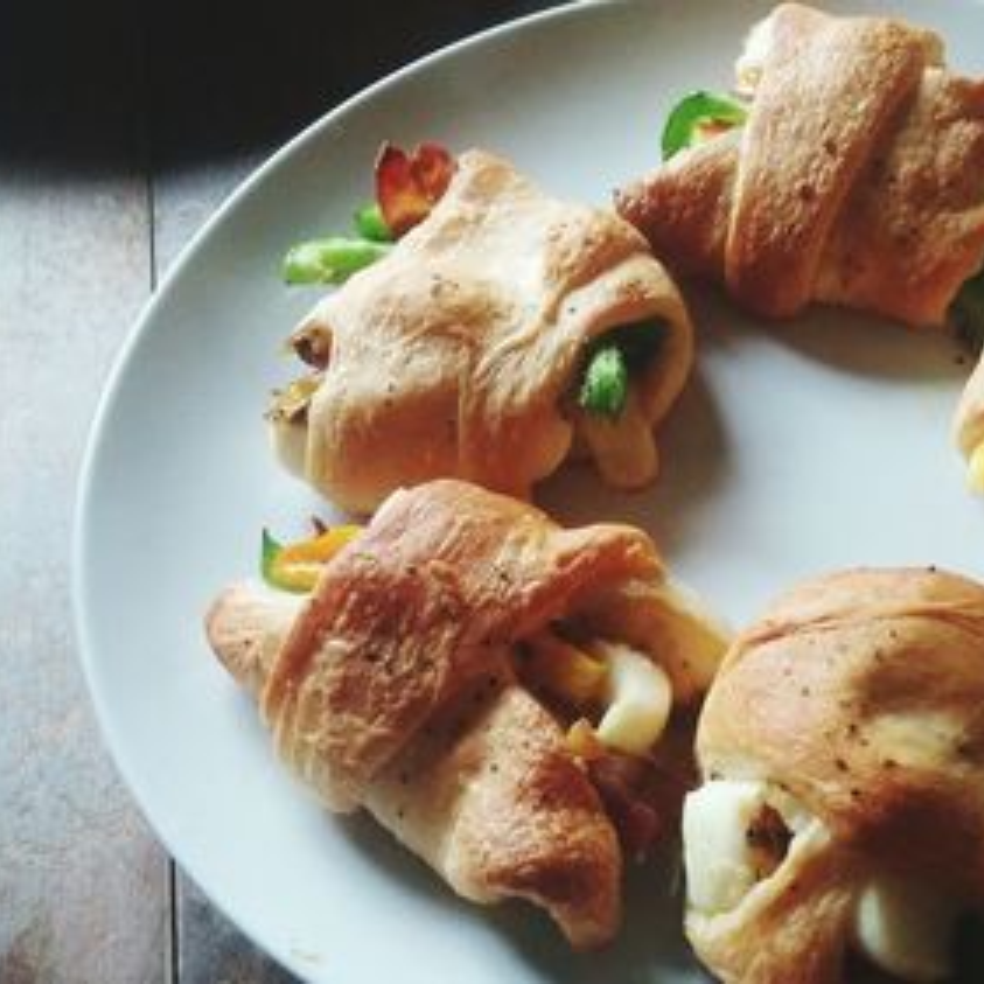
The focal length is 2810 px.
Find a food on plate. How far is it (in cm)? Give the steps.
Location: (481, 691)
Edge pixels: (232, 586), (681, 793)
Span in the image = sqrt((681 - 232)**2 + (793 - 586)**2) = 494 px
Actual span ~ 8.6 cm
Distance from the camera = focal length * actual span / span in the image = 2810 * 8.6 / 494 = 48.9 cm
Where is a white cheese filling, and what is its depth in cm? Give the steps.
Location: (632, 698)
Edge pixels: (625, 646), (639, 754)
Span in the image = sqrt((639 - 625)**2 + (754 - 646)**2) = 109 px
Actual span ~ 1.9 cm
Distance from the camera = focal length * actual span / span in the image = 2810 * 1.9 / 109 = 49.0 cm
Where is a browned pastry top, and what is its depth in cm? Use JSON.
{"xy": [922, 765], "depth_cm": 46.7}
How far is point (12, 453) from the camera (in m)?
0.574
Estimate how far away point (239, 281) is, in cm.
57.5
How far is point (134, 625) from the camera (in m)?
0.522
